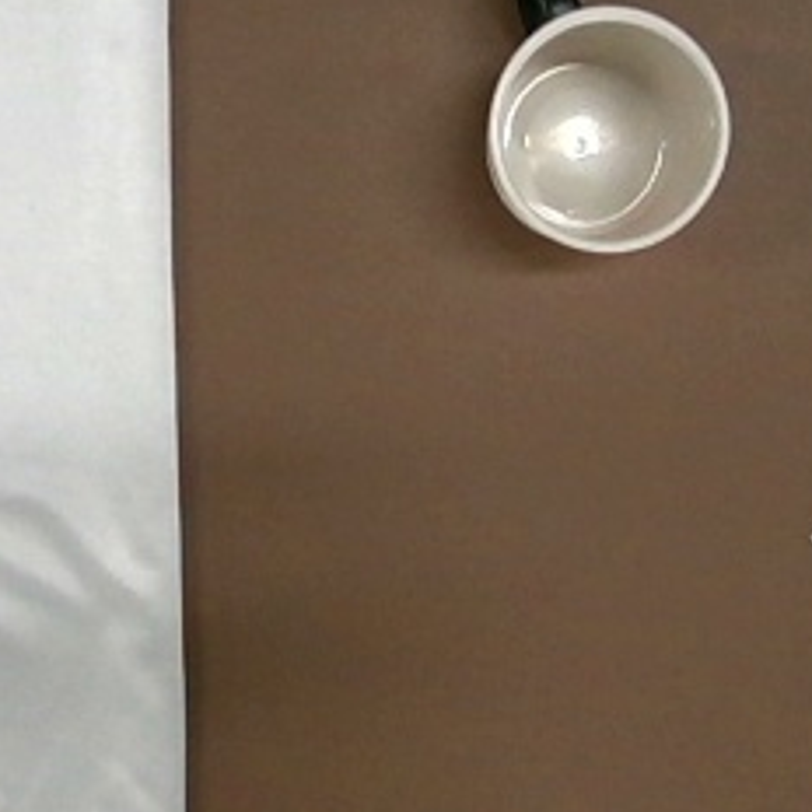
(1) Trimming one side off the image so that the cup stays in, which side goes, the left or right?
A: left
B: right
Solution: A
(2) If air were blown at the cup from the outside inward toward the photo's middle, which way would the cup be pushed, right or left?
A: left
B: right
Solution: A
